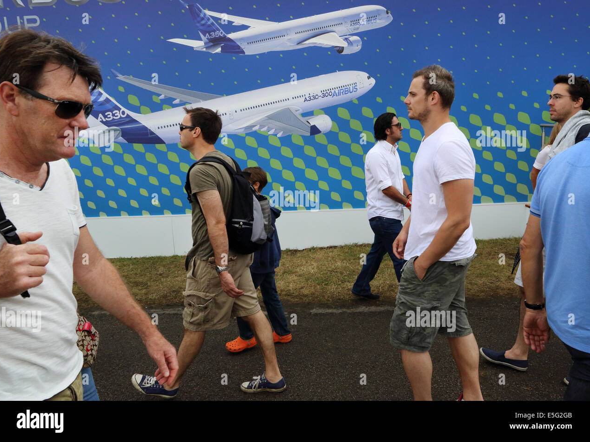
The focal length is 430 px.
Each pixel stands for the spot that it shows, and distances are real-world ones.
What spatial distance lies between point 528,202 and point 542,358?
464 centimetres

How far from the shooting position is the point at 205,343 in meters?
4.26

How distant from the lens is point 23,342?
53.5 inches

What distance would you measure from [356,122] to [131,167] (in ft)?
12.6

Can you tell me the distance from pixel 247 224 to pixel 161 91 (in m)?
4.74

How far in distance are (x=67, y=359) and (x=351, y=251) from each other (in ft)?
19.4

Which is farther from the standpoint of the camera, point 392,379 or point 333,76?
point 333,76

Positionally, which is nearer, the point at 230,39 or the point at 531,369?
the point at 531,369

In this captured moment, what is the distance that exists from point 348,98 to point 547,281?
5.78m

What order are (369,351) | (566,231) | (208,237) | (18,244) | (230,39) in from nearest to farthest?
(18,244)
(566,231)
(208,237)
(369,351)
(230,39)

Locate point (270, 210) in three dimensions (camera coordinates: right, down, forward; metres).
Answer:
(-0.22, -0.10, 3.99)

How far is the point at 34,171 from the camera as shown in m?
1.47

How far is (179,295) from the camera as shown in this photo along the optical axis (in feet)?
18.5

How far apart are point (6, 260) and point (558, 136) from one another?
3.45 metres

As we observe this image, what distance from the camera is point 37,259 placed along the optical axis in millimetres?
1248

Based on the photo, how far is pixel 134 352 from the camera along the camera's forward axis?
4076 millimetres

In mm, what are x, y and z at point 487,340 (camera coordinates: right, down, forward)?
(1815, 1128, 4058)

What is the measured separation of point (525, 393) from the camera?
3157mm

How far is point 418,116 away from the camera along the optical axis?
267 cm

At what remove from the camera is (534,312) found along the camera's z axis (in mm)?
2041

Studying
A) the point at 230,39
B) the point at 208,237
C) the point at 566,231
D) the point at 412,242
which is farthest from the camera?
the point at 230,39

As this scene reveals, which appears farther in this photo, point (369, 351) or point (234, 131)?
point (234, 131)

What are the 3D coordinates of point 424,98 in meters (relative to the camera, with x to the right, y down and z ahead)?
(0.79, -0.75, 2.62)
